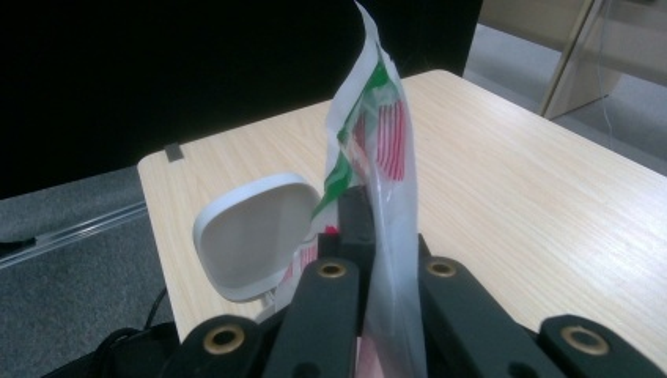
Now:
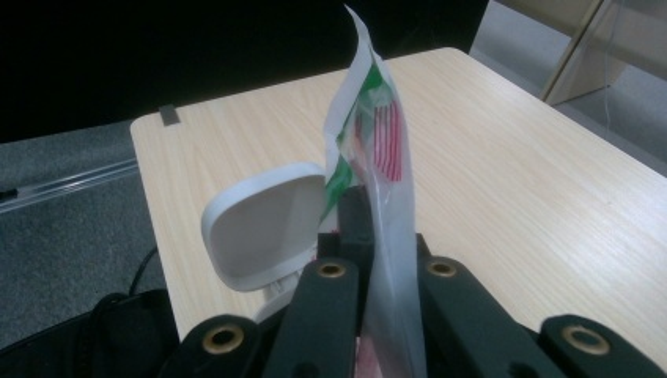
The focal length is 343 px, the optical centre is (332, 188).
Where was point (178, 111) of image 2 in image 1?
[182, 147]
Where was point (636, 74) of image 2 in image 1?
[633, 82]
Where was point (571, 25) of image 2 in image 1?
[560, 41]
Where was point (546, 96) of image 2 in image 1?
[544, 111]
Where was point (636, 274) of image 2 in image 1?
[639, 271]
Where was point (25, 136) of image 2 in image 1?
[43, 185]
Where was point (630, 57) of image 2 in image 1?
[622, 66]
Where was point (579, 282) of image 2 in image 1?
[581, 282]
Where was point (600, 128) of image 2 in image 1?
[603, 137]
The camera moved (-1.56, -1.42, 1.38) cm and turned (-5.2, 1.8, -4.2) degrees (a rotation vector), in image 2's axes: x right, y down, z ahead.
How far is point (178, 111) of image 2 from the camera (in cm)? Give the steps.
In image 1: (182, 147)
Lens distortion: small
Without the rotation = (182, 147) rotated by (5.2, -1.8, 4.2) degrees = (171, 102)
Shift in y = 102 - 111 = -9 px, too small to triangulate
Depth ≈ 47.7 cm
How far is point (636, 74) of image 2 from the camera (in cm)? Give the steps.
In image 1: (633, 82)
Lens distortion: small
Without the rotation = (633, 82) rotated by (5.2, -1.8, 4.2) degrees = (631, 73)
Shift in x = 631 - 636 = -5 px, too small to triangulate
Depth ≈ 197.4 cm
